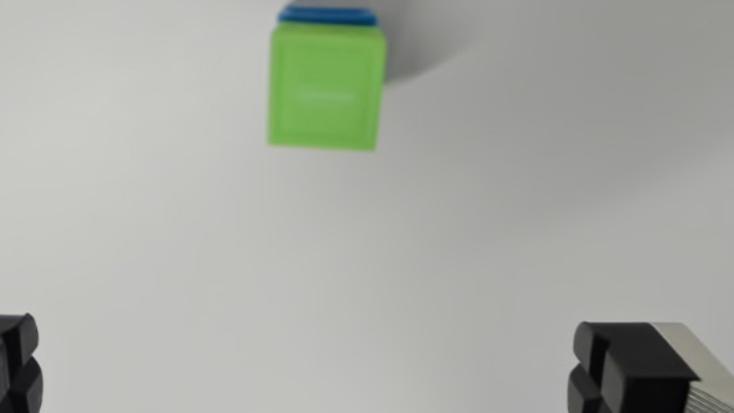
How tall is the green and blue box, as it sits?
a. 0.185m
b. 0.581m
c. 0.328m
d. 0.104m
d
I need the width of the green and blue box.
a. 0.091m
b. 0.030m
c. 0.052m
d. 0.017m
c
